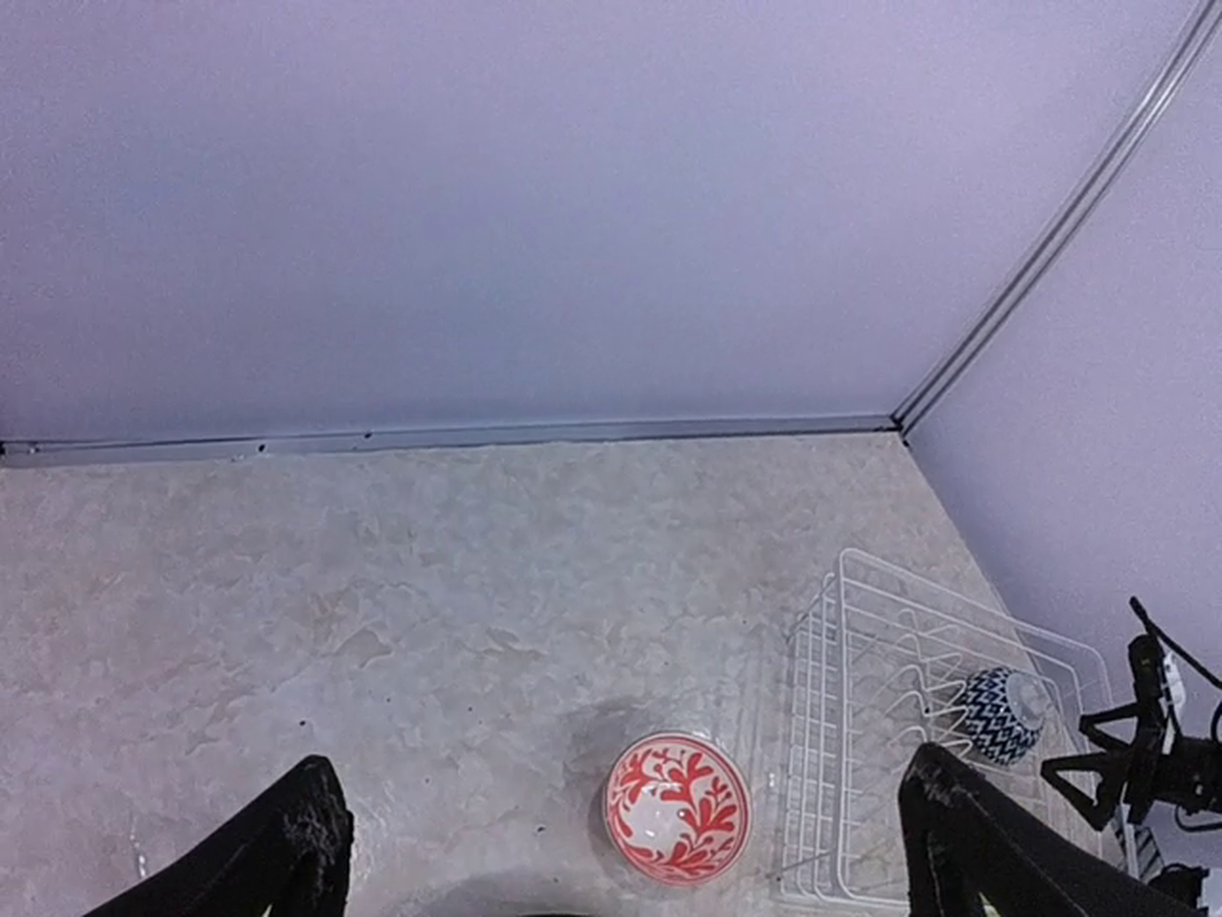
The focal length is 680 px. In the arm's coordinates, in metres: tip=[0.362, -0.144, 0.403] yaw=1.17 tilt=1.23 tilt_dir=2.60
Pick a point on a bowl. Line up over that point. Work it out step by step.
Bowl: pixel (676, 807)
Spot straight below the gripper: below the picture
Gap right in the picture ≈ 0.190 m
Gap up in the picture ≈ 0.097 m
Picture right, in the arm's axes = (cos(yaw), sin(yaw)) = (cos(1.17), sin(1.17)) = (0.390, 0.921)
Picture up, in the arm's axes = (-sin(yaw), cos(yaw)) = (-0.921, 0.390)
Move = gap right × picture right + gap up × picture up = 0.190 × (0.390, 0.921) + 0.097 × (-0.921, 0.390) = (-0.015, 0.213) m
Goal = tip + move = (0.362, -0.144) + (-0.015, 0.213) = (0.347, 0.069) m
Distance to move = √((-0.015)² + 0.213²) = 0.214 m
Lined up to begin with (within 0.02 m)? 0.214 ≥ 0.02, so no
